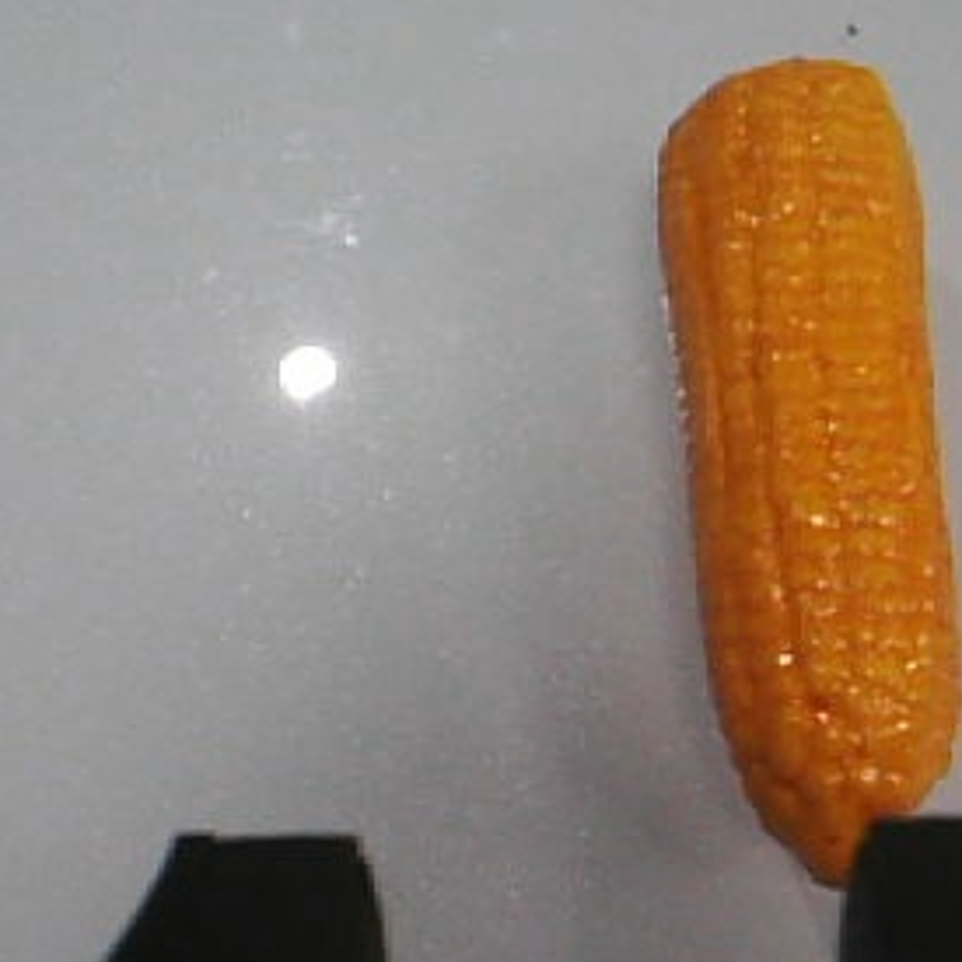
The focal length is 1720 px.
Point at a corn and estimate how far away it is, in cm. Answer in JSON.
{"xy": [788, 187], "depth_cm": 27.3}
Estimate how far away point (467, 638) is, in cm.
29.3
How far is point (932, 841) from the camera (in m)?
0.112
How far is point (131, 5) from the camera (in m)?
0.365
